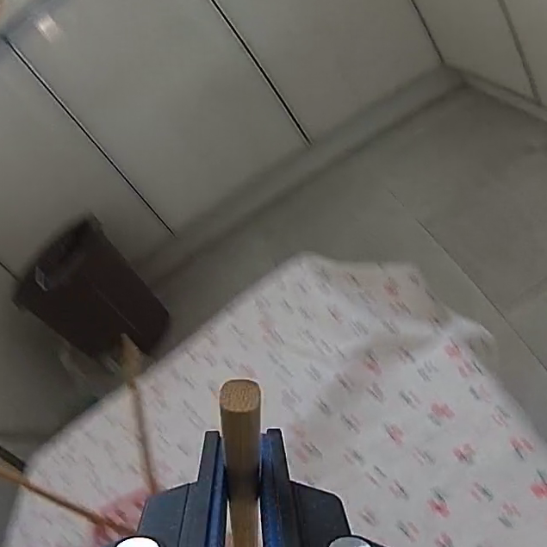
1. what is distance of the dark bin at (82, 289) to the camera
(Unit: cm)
102.7cm
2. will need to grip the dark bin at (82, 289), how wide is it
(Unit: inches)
8.5in
